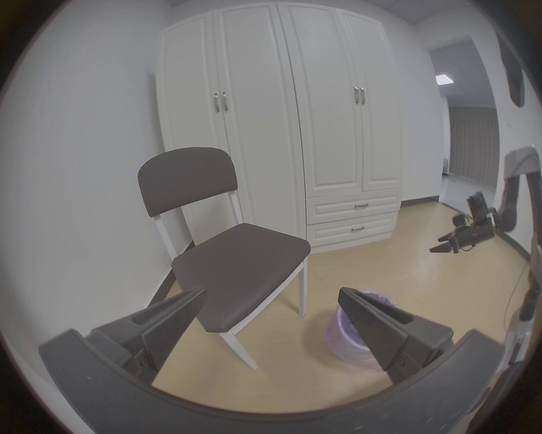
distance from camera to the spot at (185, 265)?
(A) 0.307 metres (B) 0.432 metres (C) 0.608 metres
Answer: B
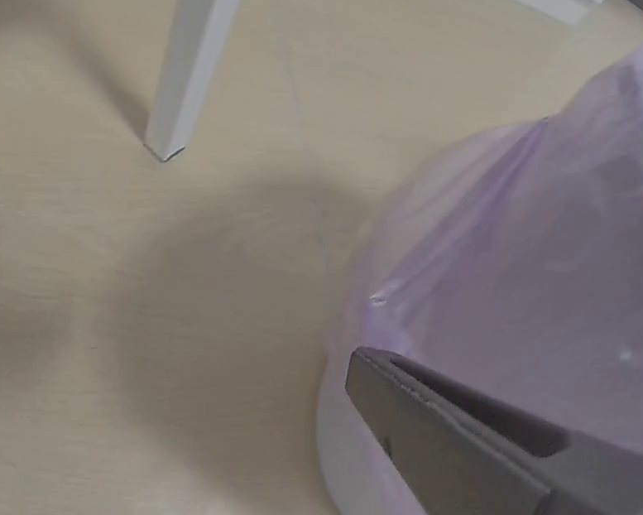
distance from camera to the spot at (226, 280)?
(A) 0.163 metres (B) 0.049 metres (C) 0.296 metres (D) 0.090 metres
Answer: C
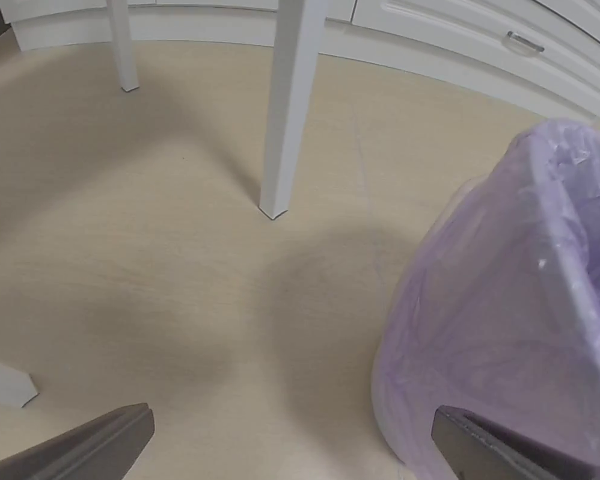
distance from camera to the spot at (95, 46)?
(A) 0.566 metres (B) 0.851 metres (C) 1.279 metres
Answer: A
